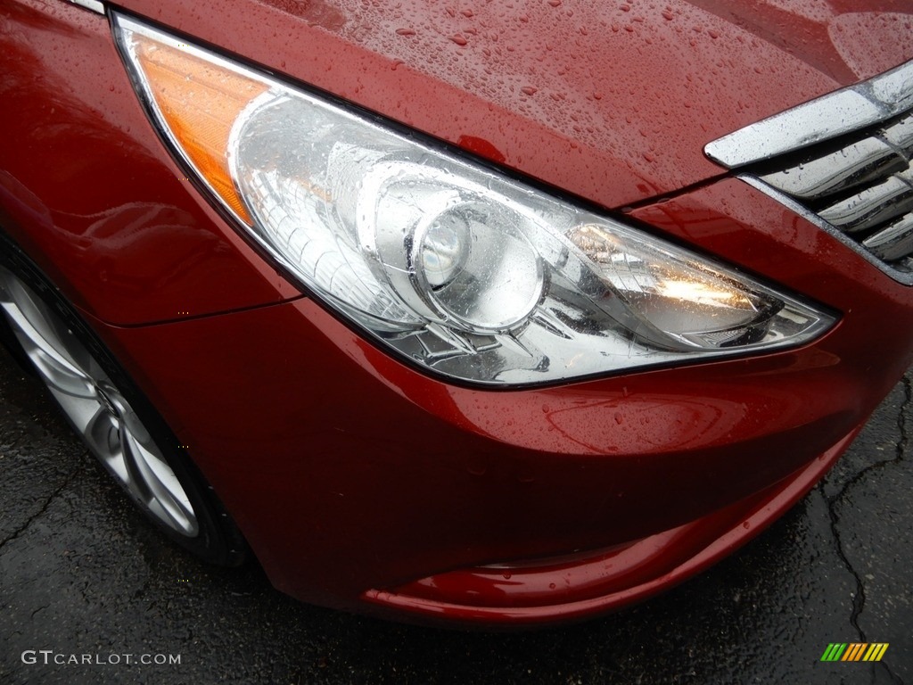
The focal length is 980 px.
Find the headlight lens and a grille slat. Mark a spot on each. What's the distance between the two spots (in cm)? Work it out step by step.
Headlight lens: pixel (444, 235), depth: about 85.2 cm
Grille slat: pixel (839, 171), depth: about 91.8 cm
Gap across the image: about 37.5 cm
Depth gap = 91.8 - 85.2 = 6.6 cm
Distance = sqrt(gap across the image^2 + depth gap^2) = sqrt(37.5^2 + 6.6^2) = 38.1 cm
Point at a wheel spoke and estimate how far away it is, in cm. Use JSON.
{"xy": [154, 478], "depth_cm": 122.5}
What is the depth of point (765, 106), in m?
0.911
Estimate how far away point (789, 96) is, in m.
0.920
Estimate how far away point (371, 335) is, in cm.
86.5
